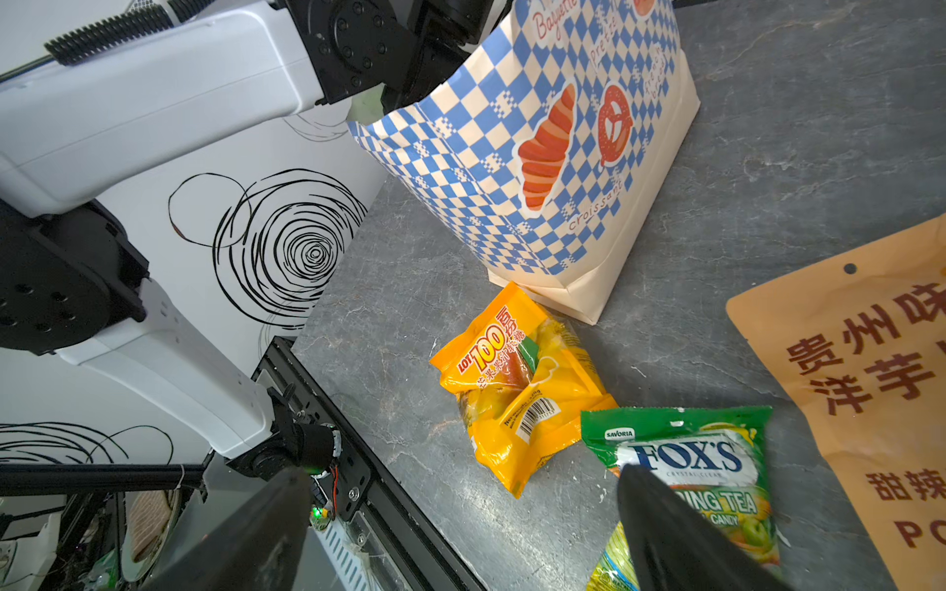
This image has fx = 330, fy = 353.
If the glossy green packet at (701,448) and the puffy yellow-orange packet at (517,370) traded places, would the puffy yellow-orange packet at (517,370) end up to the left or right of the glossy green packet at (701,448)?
right
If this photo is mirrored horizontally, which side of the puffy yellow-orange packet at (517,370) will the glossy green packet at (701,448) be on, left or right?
left
